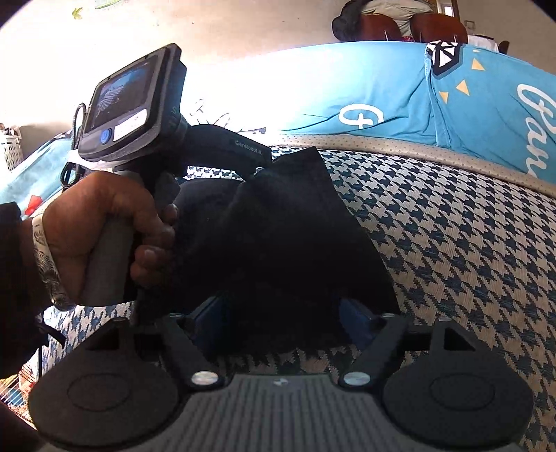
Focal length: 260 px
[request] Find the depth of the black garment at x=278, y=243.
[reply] 18.1 cm.
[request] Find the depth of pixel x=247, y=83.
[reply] 44.8 cm.
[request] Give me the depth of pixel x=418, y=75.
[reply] 26.4 cm.
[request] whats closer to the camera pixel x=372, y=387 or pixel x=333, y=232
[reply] Pixel x=372, y=387.
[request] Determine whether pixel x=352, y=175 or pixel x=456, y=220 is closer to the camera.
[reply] Pixel x=456, y=220.
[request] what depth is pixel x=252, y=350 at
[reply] 15.3 cm.
